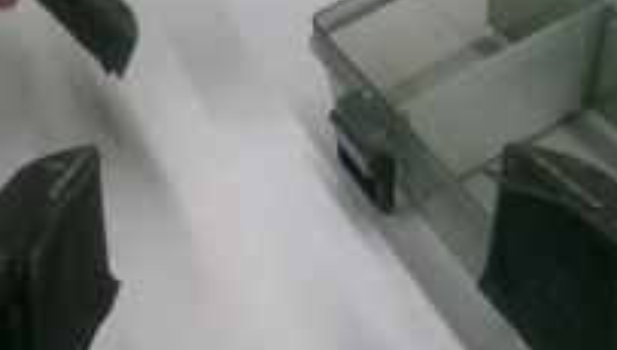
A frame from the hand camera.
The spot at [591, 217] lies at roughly 3 inches from the camera.
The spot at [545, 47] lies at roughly 7 inches from the camera.
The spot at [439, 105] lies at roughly 7 inches from the camera.
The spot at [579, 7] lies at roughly 8 inches from the camera.
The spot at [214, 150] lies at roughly 9 inches from the camera.
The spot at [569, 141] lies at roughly 8 inches from the camera.
